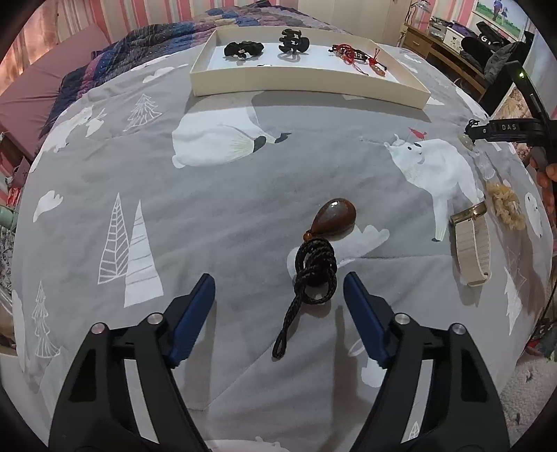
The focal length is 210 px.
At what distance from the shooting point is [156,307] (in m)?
0.12

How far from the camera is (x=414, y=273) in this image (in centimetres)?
13.7

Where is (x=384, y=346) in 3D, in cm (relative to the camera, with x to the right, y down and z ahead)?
(3.8, 4.4, 6.0)

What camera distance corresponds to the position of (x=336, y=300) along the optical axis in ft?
0.42

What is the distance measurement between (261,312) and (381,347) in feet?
0.26

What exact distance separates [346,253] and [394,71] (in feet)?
1.20

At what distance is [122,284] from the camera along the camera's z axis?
12.2 centimetres

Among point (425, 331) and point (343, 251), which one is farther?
point (343, 251)

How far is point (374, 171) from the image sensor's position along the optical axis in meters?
0.18

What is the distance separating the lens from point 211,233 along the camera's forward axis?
144 mm

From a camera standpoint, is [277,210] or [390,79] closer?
[277,210]

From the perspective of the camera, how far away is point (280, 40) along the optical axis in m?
0.26

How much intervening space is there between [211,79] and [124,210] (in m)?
0.17

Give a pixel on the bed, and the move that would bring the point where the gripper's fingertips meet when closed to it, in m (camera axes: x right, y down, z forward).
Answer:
[226, 194], offset (-0.038, -0.055, 0.028)

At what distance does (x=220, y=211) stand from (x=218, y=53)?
324 millimetres

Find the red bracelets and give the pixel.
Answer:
(352, 56)

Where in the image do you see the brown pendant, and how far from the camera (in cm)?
(335, 218), 14.6 cm

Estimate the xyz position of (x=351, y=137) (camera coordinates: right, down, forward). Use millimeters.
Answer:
(72, -84, 193)

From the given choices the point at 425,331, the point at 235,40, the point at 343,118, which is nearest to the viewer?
the point at 425,331

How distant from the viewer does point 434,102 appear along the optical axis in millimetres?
267
